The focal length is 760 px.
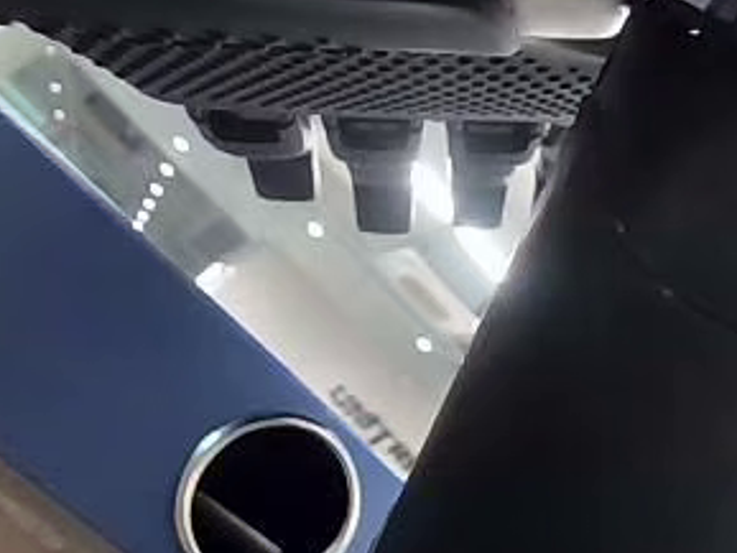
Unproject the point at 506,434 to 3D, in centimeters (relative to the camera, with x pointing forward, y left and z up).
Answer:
(4.9, -0.9, -1.1)

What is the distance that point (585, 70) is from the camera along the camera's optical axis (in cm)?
7.7

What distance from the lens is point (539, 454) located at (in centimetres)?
4.8

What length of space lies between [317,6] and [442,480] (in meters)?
0.033

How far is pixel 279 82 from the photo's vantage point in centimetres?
8.4

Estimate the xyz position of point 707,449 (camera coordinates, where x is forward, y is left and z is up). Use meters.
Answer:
(0.044, -0.021, -0.011)

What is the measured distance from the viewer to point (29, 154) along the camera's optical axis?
0.375ft

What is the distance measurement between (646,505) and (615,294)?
0.044 ft

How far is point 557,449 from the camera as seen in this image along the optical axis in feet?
0.155

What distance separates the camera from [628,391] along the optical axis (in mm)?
45

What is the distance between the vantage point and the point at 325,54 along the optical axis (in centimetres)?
6.8

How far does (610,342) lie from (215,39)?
3.8 centimetres

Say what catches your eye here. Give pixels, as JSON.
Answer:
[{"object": "white label", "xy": [376, 431]}]

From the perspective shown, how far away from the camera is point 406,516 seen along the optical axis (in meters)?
0.057
